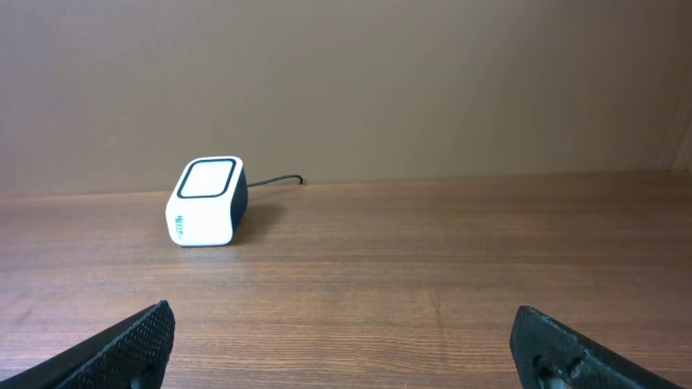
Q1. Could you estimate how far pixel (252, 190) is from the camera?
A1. Roughly 62.8 cm.

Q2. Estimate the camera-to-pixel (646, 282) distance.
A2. Roughly 35.5 cm.

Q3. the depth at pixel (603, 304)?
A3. Roughly 33.4 cm.

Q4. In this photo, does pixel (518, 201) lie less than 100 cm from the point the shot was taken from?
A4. Yes.

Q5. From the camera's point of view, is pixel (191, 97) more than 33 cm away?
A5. Yes.

